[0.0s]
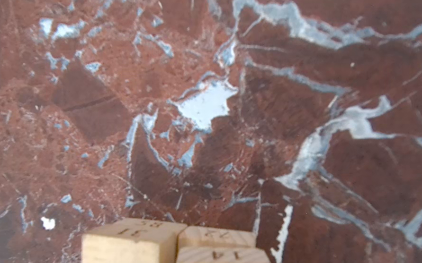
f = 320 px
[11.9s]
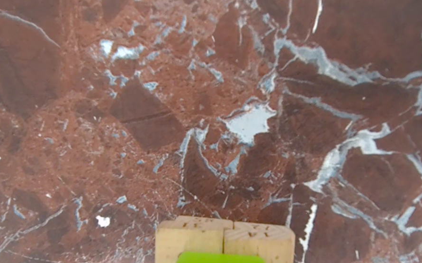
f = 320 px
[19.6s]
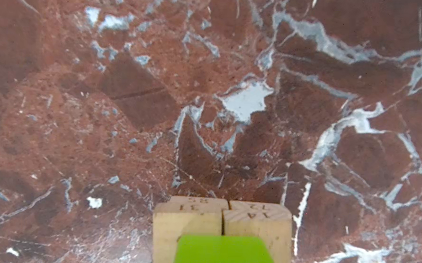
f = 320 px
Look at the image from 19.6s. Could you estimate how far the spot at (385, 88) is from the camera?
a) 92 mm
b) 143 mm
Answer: b)
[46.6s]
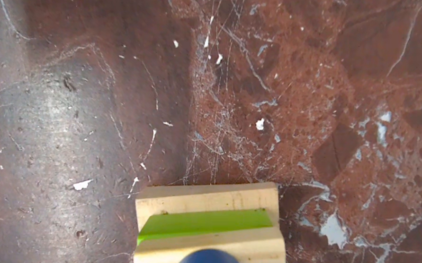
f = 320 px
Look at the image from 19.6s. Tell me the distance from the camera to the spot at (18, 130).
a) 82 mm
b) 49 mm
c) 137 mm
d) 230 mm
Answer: c)
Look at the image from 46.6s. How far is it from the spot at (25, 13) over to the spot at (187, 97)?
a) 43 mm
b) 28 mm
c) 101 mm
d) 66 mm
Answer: c)
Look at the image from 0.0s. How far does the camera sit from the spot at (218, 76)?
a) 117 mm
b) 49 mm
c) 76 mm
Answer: a)
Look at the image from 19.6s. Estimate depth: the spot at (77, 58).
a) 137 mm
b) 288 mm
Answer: a)
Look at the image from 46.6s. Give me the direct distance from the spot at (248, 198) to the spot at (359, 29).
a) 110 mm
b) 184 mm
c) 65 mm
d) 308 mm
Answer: a)
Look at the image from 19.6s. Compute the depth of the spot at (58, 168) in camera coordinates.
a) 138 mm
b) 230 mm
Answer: a)
